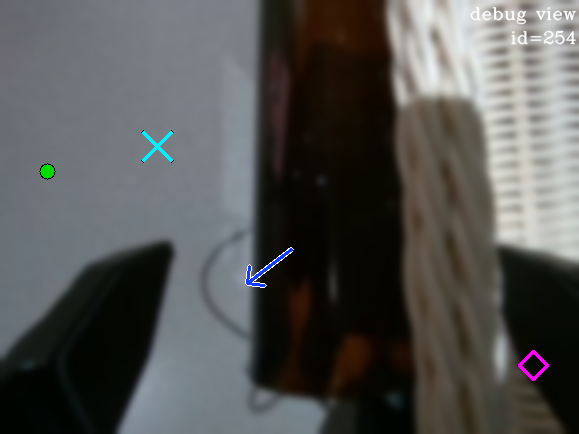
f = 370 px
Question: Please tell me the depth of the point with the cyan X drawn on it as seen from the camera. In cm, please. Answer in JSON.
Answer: {"answer_cm": 51.0}

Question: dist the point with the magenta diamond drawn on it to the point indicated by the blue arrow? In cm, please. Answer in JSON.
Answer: {"answer_cm": 40.6}

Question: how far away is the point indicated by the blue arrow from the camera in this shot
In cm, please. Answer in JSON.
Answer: {"answer_cm": 47.5}

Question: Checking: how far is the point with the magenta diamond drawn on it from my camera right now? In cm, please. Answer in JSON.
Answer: {"answer_cm": 8.8}

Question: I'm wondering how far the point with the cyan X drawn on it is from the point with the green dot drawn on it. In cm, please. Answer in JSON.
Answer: {"answer_cm": 17.5}

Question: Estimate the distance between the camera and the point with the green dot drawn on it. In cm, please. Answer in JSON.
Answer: {"answer_cm": 53.0}

